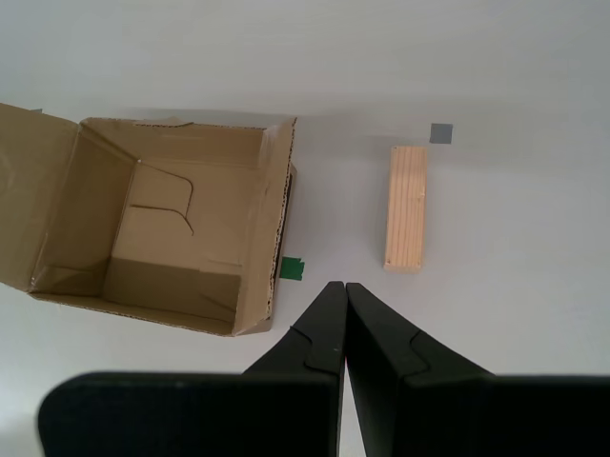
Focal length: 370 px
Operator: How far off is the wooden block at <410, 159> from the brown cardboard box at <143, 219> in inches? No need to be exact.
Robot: 13 inches
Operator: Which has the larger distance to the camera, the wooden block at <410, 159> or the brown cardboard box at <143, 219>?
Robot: the brown cardboard box
